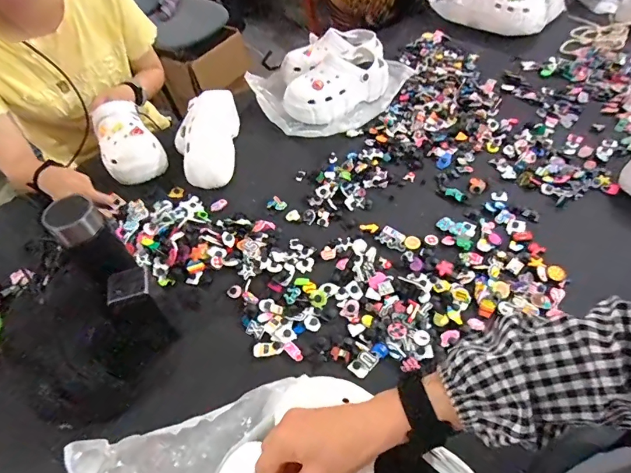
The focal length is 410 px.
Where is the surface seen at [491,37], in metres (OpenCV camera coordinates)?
(0.468, -0.530, 1.097)

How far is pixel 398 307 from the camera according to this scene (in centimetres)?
60.5

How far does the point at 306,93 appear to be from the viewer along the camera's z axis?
872mm

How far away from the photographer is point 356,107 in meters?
0.903

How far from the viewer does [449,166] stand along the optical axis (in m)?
0.795

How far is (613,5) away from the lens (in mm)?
1208

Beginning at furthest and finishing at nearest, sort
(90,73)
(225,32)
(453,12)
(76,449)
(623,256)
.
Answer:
(225,32)
(453,12)
(90,73)
(623,256)
(76,449)

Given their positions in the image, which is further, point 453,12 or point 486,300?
point 453,12

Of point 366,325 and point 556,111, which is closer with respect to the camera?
point 366,325

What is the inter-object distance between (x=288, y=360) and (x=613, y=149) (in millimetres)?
727

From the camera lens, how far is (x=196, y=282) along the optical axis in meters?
0.674

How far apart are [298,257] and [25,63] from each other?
68.1 cm

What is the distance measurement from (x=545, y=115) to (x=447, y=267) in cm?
47.7

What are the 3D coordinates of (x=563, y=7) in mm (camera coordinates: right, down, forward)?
(672, -622, 1117)

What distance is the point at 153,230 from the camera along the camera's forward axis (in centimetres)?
73.0

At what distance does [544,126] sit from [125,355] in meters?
0.876

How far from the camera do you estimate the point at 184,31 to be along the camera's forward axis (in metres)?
2.091

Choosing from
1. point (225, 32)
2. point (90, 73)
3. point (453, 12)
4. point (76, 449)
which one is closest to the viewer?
point (76, 449)

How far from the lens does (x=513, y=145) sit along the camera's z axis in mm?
813

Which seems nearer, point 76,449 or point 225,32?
point 76,449

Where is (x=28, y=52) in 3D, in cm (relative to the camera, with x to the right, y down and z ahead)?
(-56.1, -36.0, 80.7)

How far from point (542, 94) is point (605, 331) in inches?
31.68

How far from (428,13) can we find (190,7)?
135.8 cm
